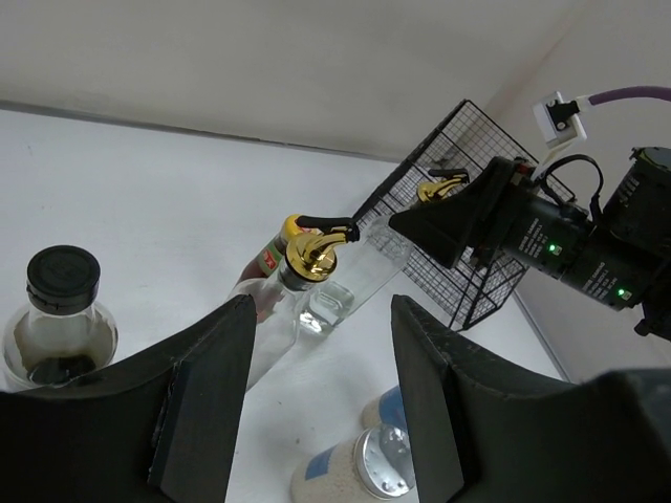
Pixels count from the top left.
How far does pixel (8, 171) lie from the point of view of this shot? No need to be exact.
~48 cm

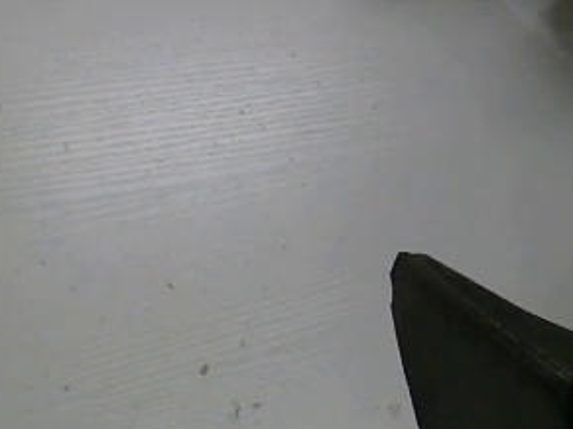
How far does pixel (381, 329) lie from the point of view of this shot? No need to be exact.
~44 cm

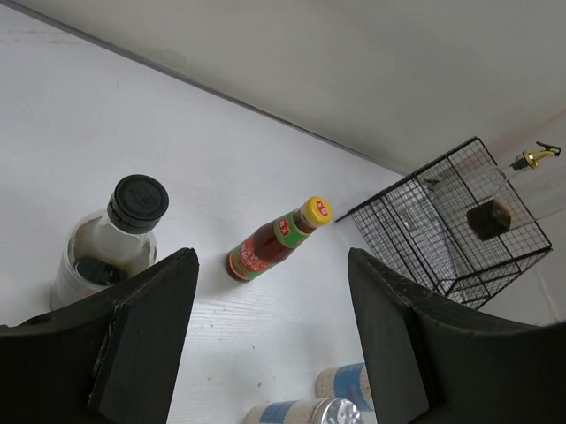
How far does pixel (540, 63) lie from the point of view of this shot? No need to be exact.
~68 cm

